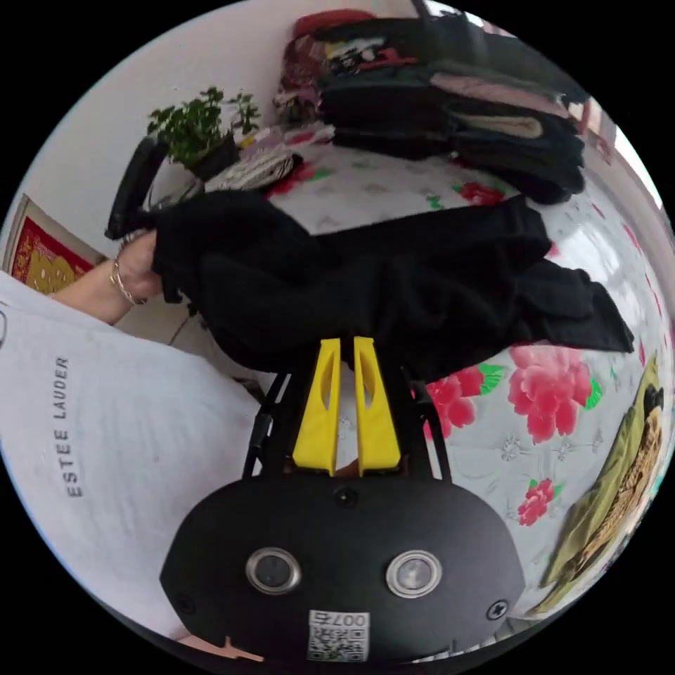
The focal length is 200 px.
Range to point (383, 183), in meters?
approximately 0.35 metres
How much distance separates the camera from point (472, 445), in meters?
approximately 0.19 metres
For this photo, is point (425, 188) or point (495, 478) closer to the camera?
point (495, 478)
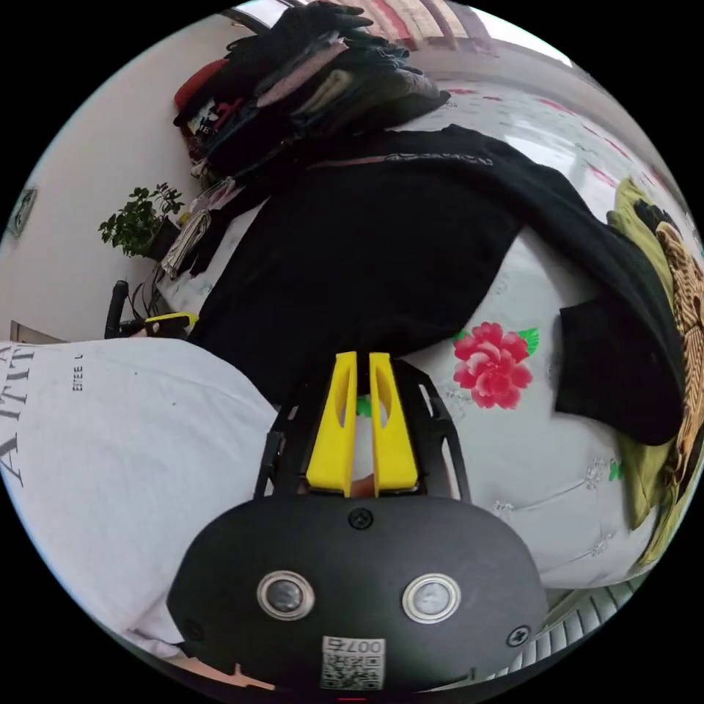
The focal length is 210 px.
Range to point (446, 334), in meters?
approximately 0.19 metres
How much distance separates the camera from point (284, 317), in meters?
approximately 0.29 metres
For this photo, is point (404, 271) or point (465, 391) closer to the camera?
point (465, 391)
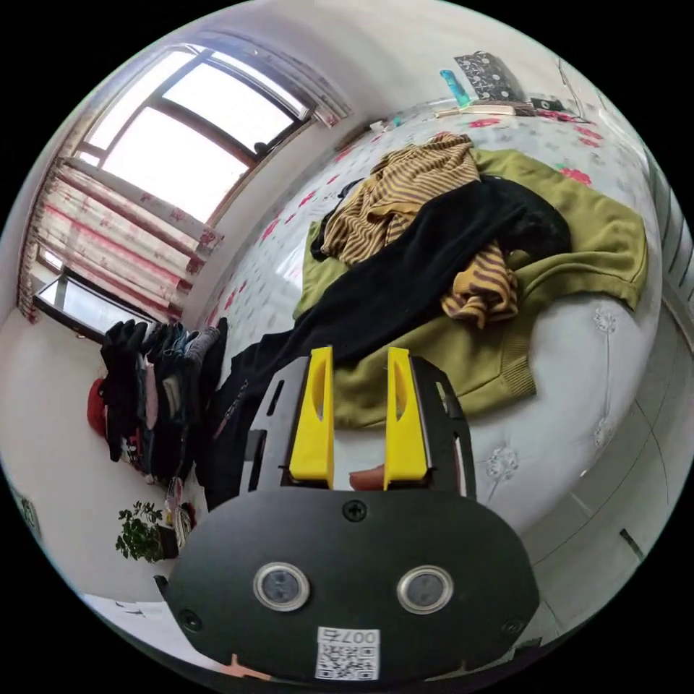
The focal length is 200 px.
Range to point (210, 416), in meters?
approximately 0.66 metres
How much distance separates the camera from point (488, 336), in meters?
approximately 0.19 metres
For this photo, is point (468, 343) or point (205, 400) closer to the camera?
point (468, 343)
